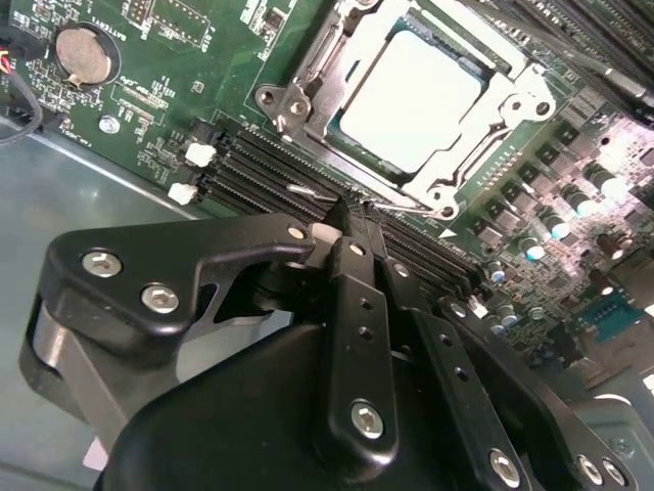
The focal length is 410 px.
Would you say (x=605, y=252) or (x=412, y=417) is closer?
(x=412, y=417)

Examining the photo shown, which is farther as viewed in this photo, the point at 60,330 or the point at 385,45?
the point at 385,45

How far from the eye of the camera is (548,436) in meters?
0.08

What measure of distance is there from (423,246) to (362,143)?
6.3 centimetres

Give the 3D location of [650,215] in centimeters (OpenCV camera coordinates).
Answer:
(14.8, -1.3, 18.2)

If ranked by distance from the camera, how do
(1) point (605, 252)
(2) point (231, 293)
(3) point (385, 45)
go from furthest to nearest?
(1) point (605, 252) → (3) point (385, 45) → (2) point (231, 293)

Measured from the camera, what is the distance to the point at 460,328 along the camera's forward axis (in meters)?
0.11

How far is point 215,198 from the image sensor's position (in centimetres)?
18.4

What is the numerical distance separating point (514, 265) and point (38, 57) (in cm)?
22.6

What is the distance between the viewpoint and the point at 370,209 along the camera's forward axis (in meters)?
0.16

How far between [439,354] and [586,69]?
130 millimetres

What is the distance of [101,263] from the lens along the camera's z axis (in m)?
0.07

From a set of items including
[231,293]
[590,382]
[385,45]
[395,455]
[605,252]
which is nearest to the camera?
[395,455]

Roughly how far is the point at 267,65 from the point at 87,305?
12.1cm

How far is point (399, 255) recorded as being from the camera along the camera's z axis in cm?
19.9

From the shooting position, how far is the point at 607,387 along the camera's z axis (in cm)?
20.0

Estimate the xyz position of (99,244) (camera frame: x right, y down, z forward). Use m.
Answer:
(-0.041, 0.000, 0.074)

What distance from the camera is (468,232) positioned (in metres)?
0.19

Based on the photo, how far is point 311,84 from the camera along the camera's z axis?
6.04 inches

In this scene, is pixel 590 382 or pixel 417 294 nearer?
pixel 417 294

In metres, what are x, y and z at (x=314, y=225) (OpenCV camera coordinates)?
(-0.003, -0.006, 0.129)

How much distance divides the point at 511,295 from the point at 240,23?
0.18 m
